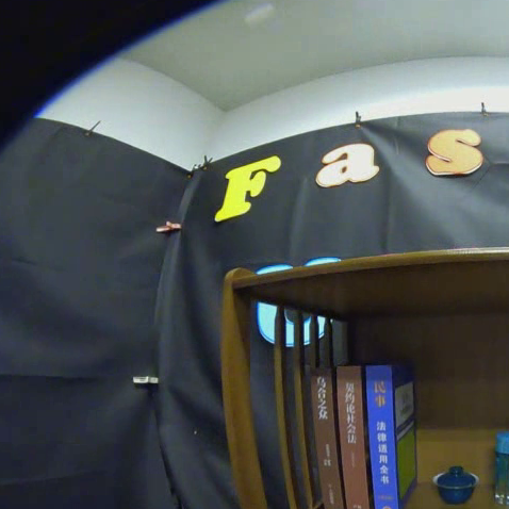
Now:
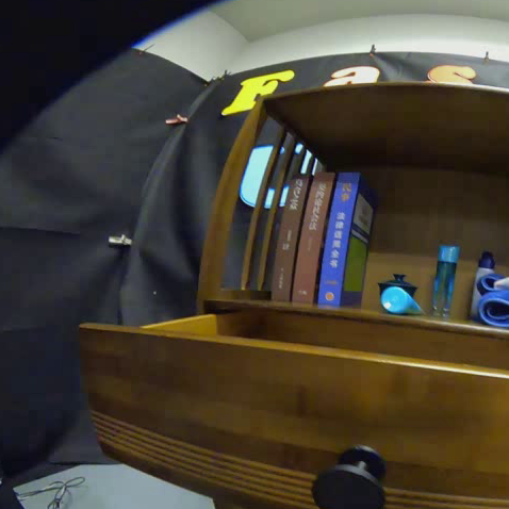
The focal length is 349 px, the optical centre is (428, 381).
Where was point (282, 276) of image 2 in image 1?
[332, 492]
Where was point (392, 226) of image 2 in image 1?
[436, 396]
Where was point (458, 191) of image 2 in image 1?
[503, 340]
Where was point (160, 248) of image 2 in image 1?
[189, 386]
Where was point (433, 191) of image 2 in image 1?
[475, 345]
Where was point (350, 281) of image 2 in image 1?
[404, 483]
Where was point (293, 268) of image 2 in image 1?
[341, 485]
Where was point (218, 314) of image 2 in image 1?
out of view
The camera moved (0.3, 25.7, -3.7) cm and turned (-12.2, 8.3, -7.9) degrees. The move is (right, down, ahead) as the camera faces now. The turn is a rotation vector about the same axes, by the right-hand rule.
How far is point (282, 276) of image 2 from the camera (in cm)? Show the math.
Same point in image 1: (332, 492)
Lens distortion: too large to triangulate
Depth ≈ 51.8 cm
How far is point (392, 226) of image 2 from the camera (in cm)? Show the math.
Same point in image 1: (436, 396)
Lens distortion: too large to triangulate
Depth ≈ 64.5 cm
